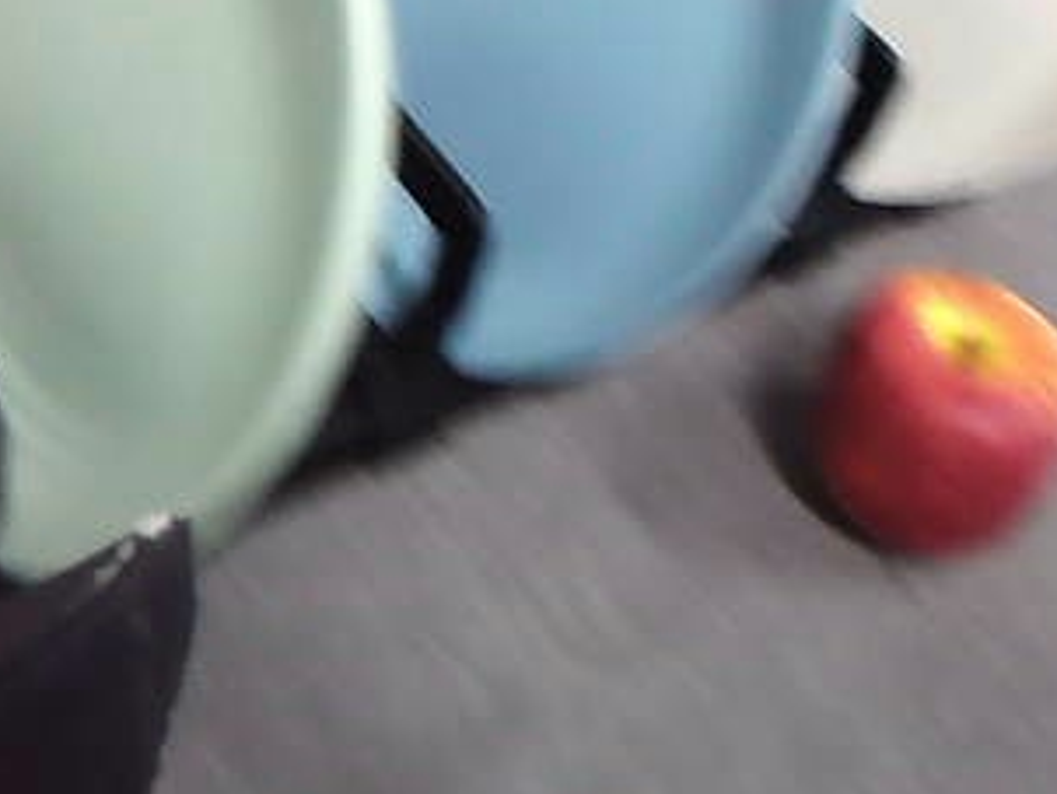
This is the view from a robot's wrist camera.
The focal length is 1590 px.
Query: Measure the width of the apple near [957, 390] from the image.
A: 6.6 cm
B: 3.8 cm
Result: A
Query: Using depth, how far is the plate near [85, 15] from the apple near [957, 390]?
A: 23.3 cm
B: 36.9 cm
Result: A
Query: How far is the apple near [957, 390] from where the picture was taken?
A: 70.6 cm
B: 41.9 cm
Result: B
